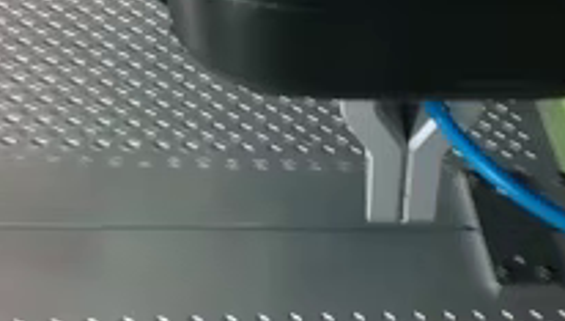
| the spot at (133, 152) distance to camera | 58.4cm. |
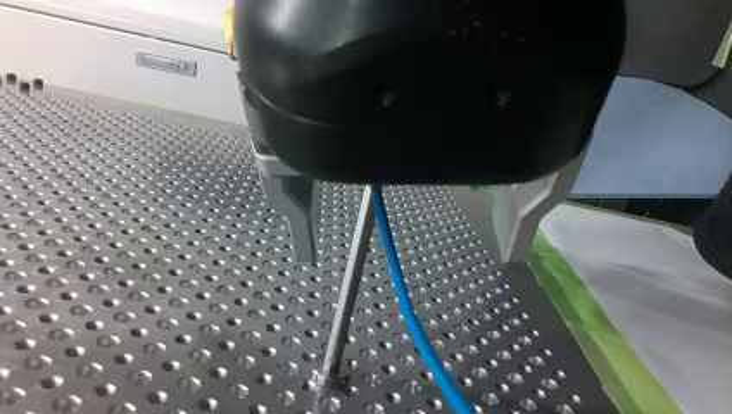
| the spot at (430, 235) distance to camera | 44.7cm. |
